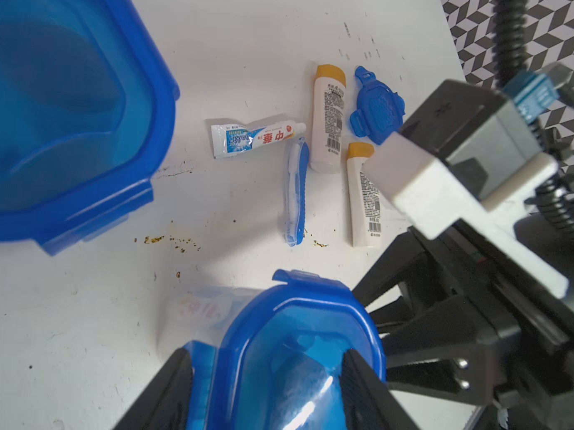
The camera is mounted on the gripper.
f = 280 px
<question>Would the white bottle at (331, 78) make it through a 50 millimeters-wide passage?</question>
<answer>Yes</answer>
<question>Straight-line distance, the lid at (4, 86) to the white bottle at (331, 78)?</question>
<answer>The lid at (4, 86) and the white bottle at (331, 78) sit about 306 millimeters from each other.</answer>
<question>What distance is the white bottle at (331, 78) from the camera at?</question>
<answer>The z-distance from the camera to the white bottle at (331, 78) is 322 millimeters.</answer>
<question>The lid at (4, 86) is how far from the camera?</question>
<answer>From where the picture was taken, the lid at (4, 86) is about 80 millimeters away.</answer>
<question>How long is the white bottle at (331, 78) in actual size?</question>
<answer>The actual length of the white bottle at (331, 78) is close to 121 millimeters.</answer>
